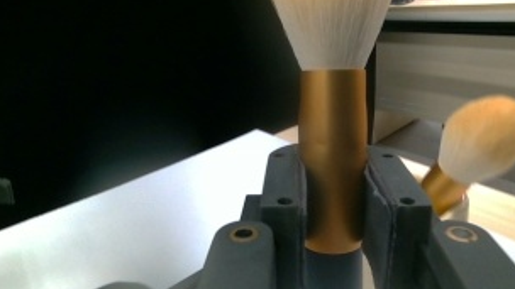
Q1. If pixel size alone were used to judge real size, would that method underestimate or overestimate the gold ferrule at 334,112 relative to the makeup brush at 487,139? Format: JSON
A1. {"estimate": "overestimate"}

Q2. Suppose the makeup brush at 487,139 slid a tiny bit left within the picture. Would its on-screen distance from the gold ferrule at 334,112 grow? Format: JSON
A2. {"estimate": "no"}

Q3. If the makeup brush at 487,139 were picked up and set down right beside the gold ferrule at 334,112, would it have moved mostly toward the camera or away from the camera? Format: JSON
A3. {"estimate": "toward the camera"}

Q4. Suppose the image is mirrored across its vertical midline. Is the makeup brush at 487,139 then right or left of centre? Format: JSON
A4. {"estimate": "left"}

